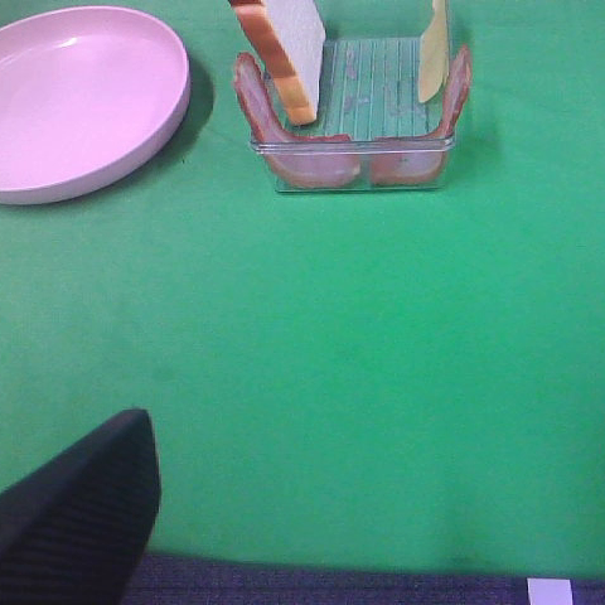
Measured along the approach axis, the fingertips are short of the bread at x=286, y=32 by 36cm.
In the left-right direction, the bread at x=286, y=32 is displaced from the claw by 5cm left.
